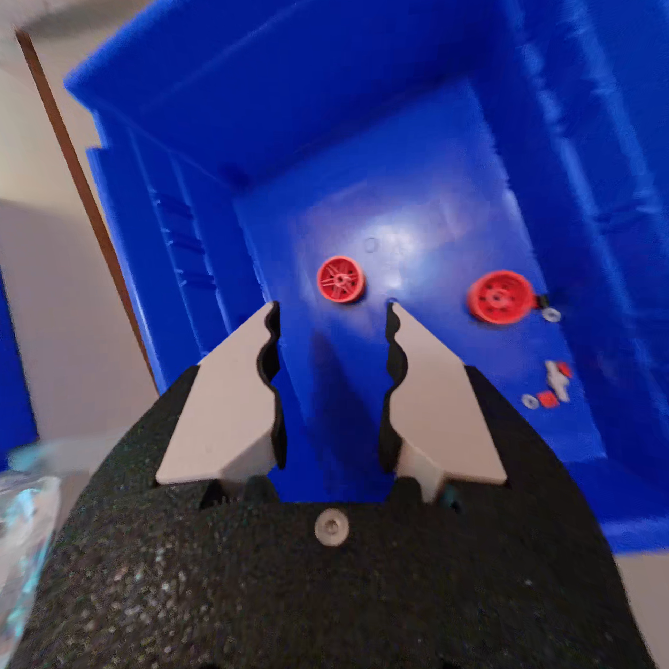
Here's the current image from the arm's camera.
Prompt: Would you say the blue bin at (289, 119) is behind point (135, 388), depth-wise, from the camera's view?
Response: Nope

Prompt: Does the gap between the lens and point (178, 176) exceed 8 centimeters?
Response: Yep

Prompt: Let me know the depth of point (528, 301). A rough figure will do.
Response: The camera is 16 centimeters from point (528, 301).

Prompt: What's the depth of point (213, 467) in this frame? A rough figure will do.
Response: Estimated at 6 centimeters.

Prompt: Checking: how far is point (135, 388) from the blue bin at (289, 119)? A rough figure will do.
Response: Roughly 26 centimeters.

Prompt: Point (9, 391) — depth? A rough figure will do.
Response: Approximately 28 centimeters.

